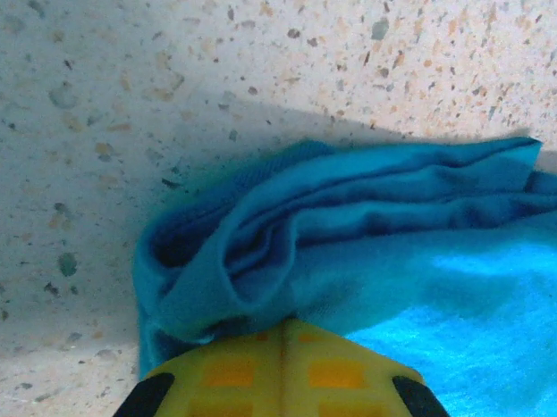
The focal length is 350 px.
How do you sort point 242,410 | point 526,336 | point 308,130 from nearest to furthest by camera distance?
point 242,410, point 308,130, point 526,336

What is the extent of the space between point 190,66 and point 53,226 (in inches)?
1.60

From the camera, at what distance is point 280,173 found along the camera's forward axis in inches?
3.08

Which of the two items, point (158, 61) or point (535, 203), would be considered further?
point (535, 203)

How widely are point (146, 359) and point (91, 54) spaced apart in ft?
0.23

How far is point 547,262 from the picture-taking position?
10.5 cm

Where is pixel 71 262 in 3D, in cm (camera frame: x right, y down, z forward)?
(-4.3, 1.1, 7.1)

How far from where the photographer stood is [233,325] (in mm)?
75

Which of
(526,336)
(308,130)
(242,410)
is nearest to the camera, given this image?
(242,410)

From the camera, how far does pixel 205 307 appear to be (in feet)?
0.23

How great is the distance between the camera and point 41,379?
8.0cm

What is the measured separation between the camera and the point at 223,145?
75mm

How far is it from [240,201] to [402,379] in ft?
0.15

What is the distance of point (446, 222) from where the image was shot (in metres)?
0.10

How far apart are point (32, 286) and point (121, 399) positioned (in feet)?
0.14

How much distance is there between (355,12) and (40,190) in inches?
2.87

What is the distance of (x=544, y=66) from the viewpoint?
0.366 ft

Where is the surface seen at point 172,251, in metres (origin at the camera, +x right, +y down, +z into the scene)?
(-0.023, 0.009, 0.075)

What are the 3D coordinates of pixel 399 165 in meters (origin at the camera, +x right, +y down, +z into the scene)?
(0.033, -0.012, 0.094)

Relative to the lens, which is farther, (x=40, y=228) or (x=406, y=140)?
(x=406, y=140)

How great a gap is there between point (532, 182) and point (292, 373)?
0.12 meters

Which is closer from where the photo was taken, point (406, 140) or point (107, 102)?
point (107, 102)

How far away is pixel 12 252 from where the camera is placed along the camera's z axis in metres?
0.07
